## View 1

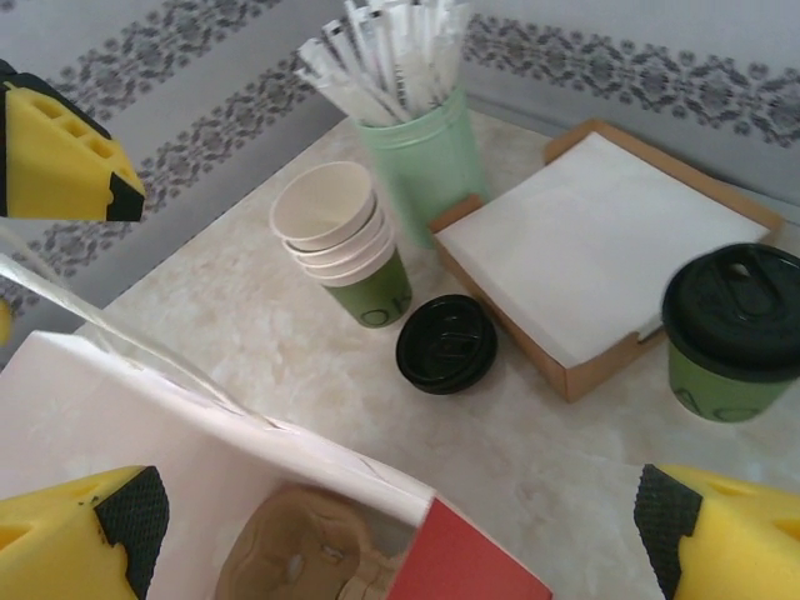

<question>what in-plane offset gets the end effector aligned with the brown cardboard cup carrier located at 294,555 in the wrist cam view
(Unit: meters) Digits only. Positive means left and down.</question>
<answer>0.081, 0.261</answer>
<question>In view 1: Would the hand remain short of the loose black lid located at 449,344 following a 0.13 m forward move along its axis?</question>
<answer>yes</answer>
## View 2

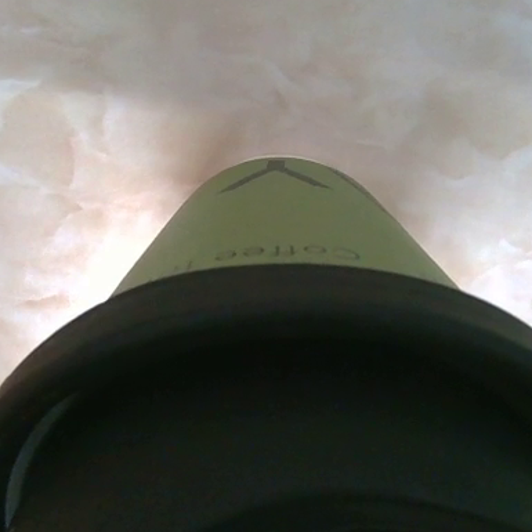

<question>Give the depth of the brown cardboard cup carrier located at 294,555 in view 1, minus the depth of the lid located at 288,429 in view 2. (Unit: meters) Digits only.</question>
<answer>0.320</answer>
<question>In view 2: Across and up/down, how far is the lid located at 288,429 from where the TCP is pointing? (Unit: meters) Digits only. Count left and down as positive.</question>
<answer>0.001, -0.038</answer>
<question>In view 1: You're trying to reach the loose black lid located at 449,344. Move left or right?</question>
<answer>right</answer>
